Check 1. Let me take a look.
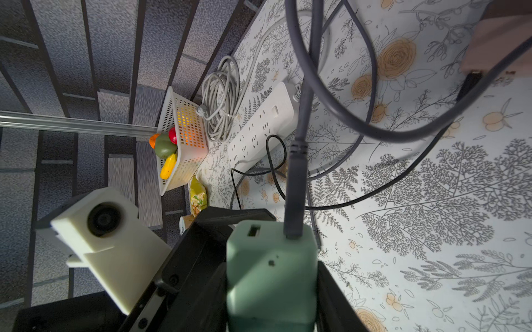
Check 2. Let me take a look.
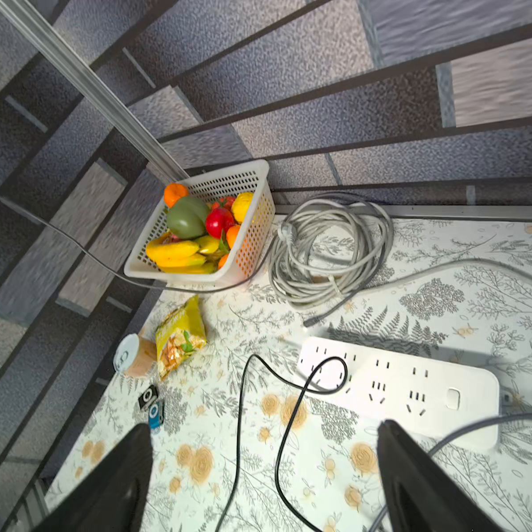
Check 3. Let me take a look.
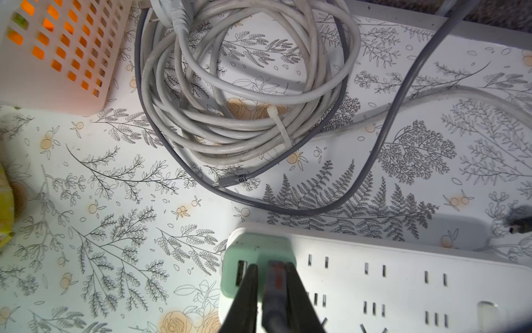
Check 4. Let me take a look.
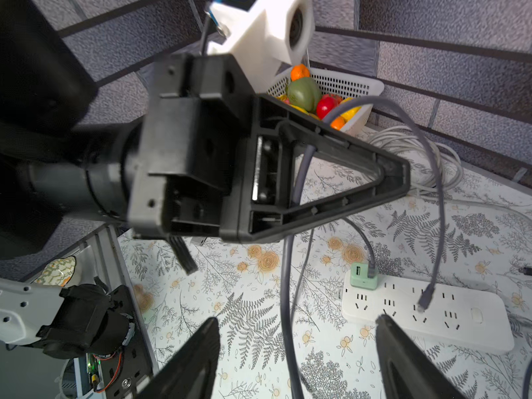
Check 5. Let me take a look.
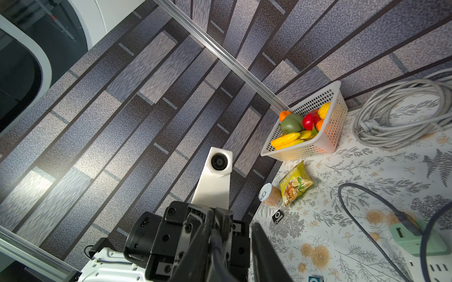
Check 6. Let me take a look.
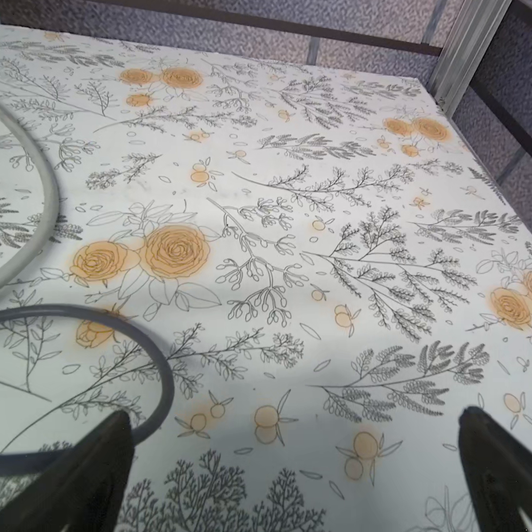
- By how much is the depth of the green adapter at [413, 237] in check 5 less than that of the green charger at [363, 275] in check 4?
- 13.5 cm.
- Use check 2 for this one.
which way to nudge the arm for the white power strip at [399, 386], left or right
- Right.
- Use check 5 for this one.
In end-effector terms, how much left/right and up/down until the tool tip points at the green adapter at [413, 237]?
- Right 24.7 cm; down 11.4 cm.
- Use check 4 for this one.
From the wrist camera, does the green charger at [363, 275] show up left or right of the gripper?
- Right.
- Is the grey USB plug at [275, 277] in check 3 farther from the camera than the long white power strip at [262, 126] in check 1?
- No.
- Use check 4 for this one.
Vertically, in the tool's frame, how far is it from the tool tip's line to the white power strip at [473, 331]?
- Down 20.4 cm.
